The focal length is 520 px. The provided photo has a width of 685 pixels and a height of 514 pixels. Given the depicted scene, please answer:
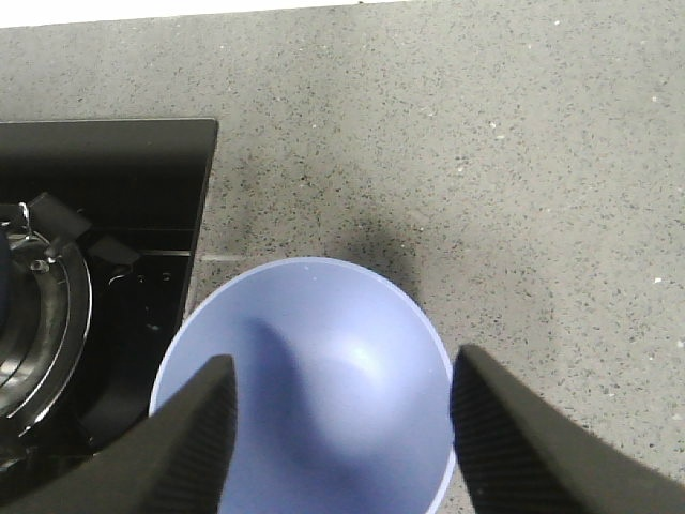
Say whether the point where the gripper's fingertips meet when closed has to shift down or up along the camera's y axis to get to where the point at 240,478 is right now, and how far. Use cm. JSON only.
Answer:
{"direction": "down", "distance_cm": 8.9}

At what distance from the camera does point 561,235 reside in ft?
1.091

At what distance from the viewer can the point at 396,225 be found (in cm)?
35.3

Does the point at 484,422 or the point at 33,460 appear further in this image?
the point at 33,460

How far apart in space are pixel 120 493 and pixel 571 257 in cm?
31.0

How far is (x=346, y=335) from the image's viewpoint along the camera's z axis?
316 millimetres

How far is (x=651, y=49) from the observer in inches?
14.56

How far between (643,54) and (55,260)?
1.422 feet

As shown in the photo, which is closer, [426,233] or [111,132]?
[426,233]

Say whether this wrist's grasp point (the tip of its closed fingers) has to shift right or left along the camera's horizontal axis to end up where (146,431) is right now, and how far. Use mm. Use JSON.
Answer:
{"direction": "left", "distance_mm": 32}

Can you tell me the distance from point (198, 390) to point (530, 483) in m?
0.056

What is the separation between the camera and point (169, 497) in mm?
74

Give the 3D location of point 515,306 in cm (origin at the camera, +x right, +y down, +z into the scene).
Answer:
(10.3, 3.7, 32.0)

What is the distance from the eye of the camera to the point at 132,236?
0.376 m

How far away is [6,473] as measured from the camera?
0.328m

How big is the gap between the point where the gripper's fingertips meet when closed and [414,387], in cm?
18.3

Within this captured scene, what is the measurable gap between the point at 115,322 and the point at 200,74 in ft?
0.676

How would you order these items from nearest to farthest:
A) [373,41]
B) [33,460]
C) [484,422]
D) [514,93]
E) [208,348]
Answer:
[484,422] → [208,348] → [33,460] → [514,93] → [373,41]

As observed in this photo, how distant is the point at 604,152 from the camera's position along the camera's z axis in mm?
348

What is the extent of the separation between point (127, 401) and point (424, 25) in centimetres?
34.2

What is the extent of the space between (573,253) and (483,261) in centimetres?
5.4

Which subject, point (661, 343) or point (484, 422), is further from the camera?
point (661, 343)

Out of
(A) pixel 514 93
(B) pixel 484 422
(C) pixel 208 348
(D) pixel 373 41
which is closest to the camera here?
(B) pixel 484 422

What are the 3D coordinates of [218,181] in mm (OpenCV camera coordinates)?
(-94, -47, 387)

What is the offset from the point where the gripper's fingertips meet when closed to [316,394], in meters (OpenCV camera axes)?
(-0.019, 0.056, 0.193)

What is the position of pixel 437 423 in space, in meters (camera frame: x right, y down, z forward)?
(0.044, 0.086, 0.256)

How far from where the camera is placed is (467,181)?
0.356 metres
